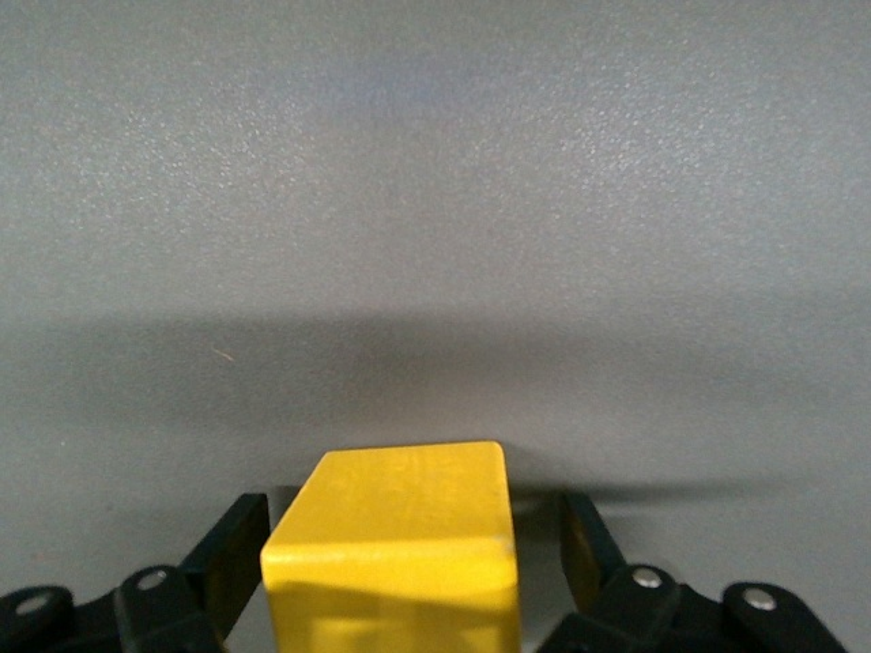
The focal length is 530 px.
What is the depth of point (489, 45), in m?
0.129
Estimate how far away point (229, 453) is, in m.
0.147
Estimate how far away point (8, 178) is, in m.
0.139
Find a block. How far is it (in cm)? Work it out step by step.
Pixel: (388, 558)
Opposite edges: (261, 556), (513, 546)
Size in pixels = √((513 - 261)² + (556 - 546)²) = 252 px
True size ≈ 4.8 cm
Depth = focal length × true size / size in pixels = 530 × 4.8 / 252 = 10.1 cm
